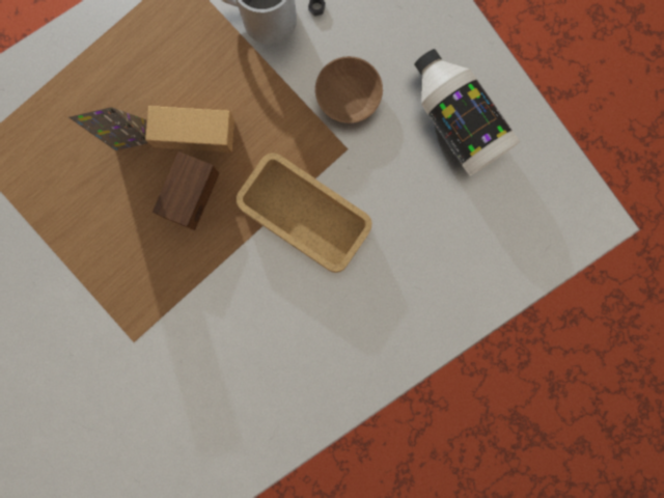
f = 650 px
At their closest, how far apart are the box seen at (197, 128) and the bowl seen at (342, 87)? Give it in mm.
100 mm

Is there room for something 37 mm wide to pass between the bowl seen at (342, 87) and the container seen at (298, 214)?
yes

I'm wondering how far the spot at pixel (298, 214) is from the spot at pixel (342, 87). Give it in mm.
163 mm

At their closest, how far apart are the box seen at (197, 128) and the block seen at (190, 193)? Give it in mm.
12 mm

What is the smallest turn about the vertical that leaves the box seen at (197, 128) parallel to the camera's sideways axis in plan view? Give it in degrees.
4°

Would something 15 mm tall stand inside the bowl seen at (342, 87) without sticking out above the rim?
yes

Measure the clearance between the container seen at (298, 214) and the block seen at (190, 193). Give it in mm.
37 mm

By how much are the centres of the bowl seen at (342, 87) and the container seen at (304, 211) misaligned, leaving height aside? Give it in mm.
156 mm

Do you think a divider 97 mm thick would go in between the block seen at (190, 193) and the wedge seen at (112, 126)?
no

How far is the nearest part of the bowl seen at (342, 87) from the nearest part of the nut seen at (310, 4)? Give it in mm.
68 mm

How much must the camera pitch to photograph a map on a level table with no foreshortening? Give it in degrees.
5°

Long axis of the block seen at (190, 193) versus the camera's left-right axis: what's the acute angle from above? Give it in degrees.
68°

